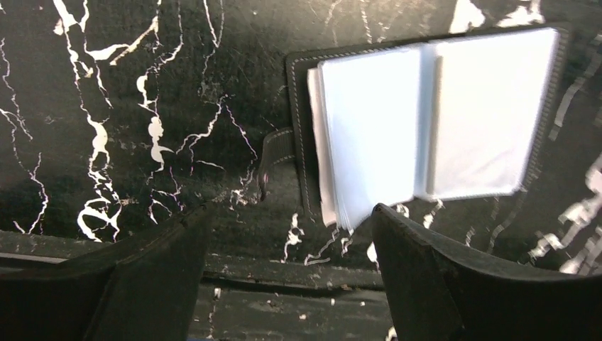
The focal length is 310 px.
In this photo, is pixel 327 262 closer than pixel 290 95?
No

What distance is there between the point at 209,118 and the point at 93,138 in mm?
70

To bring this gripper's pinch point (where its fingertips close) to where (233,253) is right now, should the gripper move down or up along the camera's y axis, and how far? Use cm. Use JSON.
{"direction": "down", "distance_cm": 4.1}

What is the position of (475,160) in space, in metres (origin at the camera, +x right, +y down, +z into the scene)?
(0.110, -0.008, 0.186)

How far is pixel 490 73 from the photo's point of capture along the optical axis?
0.537ft

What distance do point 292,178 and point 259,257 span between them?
0.07 m

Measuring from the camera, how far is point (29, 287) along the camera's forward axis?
0.158 feet

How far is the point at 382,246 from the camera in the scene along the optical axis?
0.13 metres

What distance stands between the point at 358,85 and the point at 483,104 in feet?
0.24

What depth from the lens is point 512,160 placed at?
0.19m

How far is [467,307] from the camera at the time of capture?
6.8 centimetres

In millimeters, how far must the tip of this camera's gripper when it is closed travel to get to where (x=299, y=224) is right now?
72

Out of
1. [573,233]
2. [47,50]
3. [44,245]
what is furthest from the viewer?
[573,233]

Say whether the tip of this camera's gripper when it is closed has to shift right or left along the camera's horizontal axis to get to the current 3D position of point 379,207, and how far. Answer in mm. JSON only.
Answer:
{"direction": "right", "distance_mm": 41}

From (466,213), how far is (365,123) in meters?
0.12

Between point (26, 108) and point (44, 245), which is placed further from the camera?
point (44, 245)

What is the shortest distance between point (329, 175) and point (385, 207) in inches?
2.25

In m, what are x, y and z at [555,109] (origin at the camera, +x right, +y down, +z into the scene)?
(0.167, -0.041, 0.194)

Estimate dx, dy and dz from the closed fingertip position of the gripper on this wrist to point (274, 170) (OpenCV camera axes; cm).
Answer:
(-1.1, -1.9, 5.0)

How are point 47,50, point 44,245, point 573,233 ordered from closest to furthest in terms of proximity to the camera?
point 47,50 → point 44,245 → point 573,233

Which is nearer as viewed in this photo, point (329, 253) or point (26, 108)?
point (26, 108)

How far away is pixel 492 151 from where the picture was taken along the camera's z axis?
0.603ft

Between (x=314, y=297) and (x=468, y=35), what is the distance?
21.7 centimetres

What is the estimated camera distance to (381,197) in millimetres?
198

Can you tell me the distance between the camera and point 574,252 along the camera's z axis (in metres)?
0.25

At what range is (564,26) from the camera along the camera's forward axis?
0.17m

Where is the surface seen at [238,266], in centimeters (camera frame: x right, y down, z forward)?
(-4.4, 7.1, 23.5)
